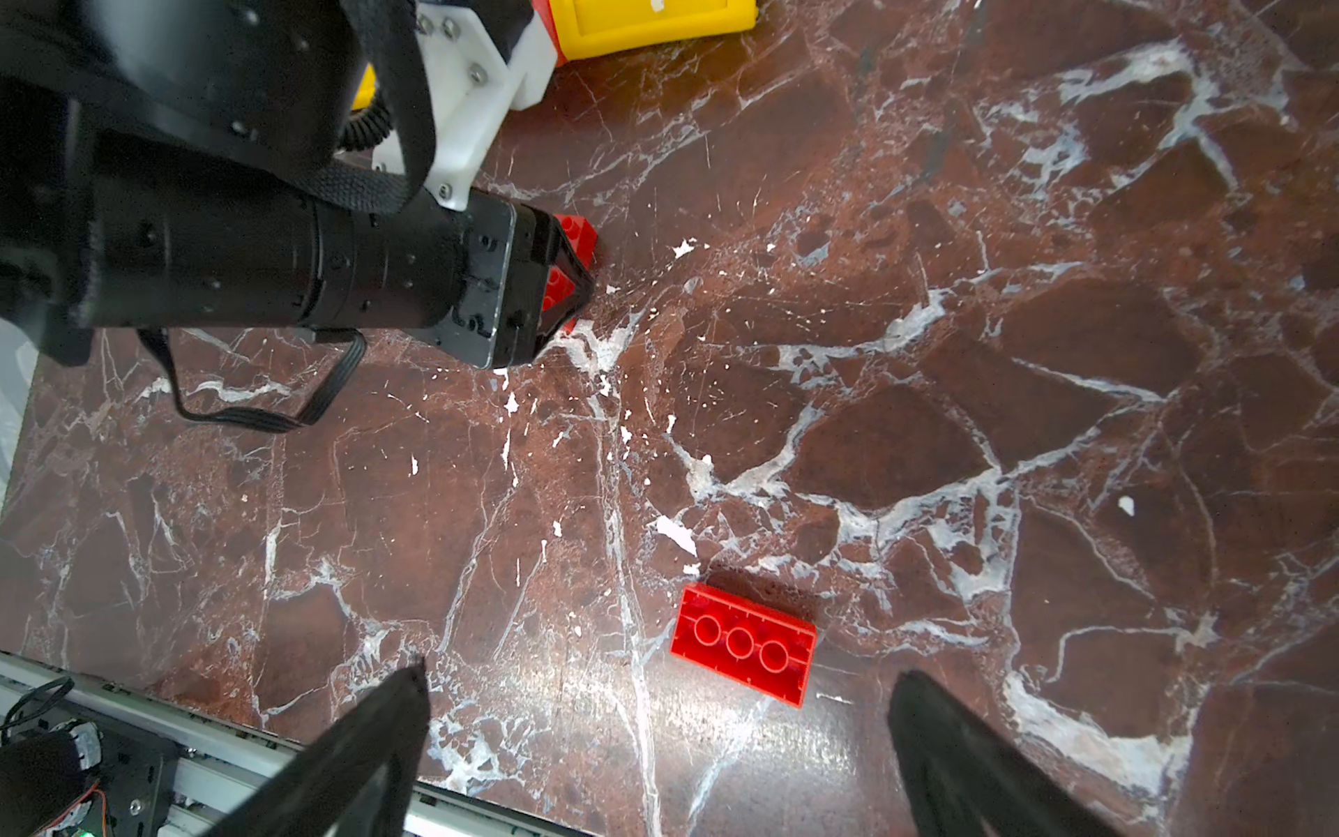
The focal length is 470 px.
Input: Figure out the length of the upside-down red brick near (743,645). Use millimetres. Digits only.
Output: 65
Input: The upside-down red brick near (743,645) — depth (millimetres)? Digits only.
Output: 225
